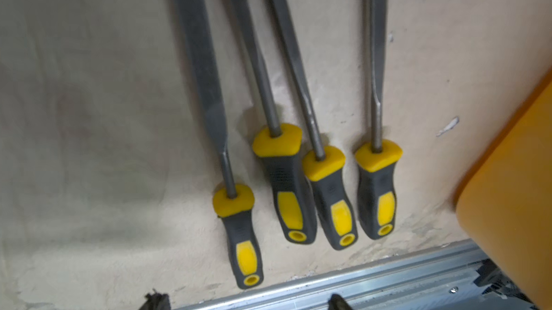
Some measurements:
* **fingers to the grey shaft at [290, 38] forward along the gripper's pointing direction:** 1.5 cm.
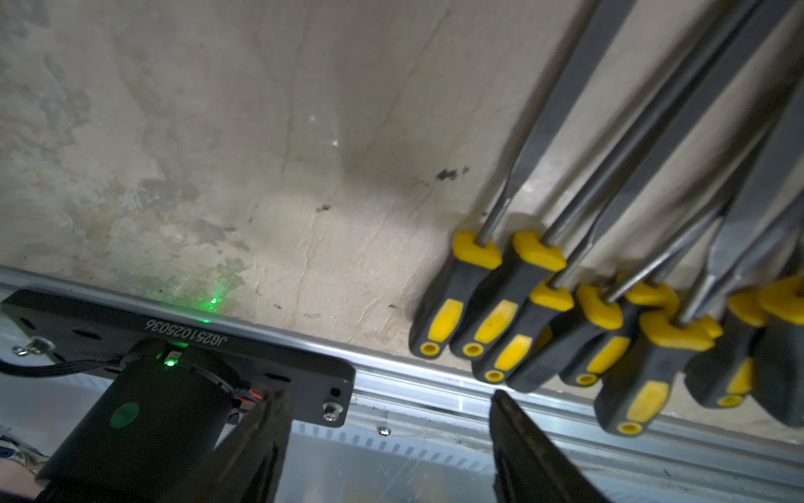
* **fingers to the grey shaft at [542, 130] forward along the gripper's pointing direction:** 2.1 cm.
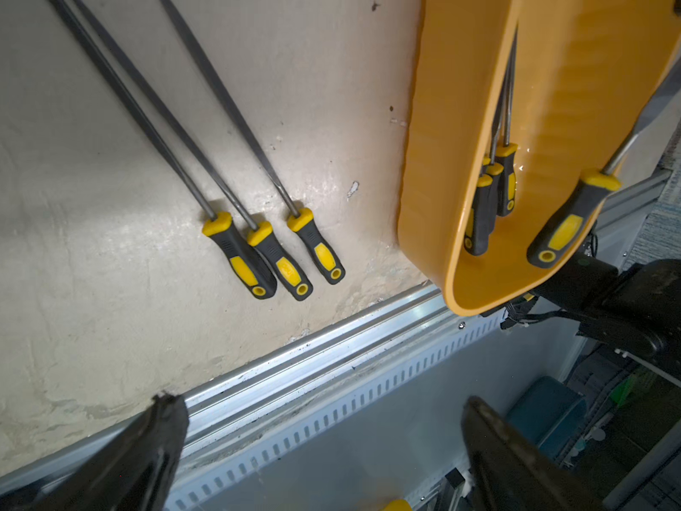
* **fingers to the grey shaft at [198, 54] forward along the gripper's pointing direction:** 8.2 cm.
